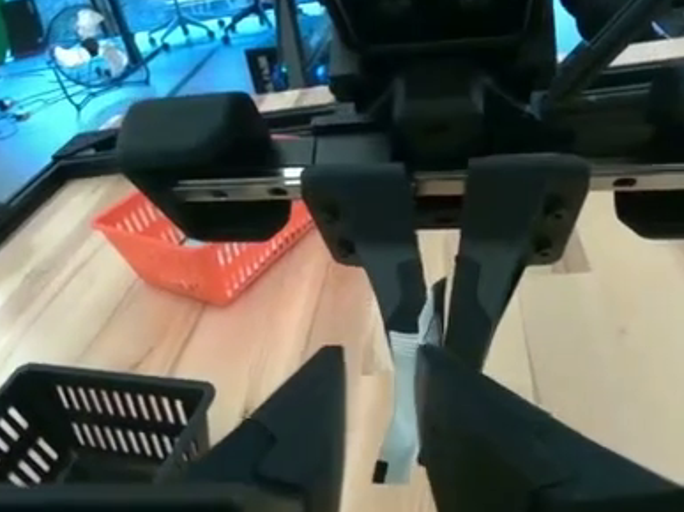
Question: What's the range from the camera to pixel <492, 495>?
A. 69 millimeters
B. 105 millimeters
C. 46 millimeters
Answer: A

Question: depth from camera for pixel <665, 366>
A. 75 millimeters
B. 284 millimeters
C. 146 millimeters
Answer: B

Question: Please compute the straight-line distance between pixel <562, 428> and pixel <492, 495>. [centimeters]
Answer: 1.3 centimeters

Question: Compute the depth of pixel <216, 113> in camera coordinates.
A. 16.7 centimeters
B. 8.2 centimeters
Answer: A

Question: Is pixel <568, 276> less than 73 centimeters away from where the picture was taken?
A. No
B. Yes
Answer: B

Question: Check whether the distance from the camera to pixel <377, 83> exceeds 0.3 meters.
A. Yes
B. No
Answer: B

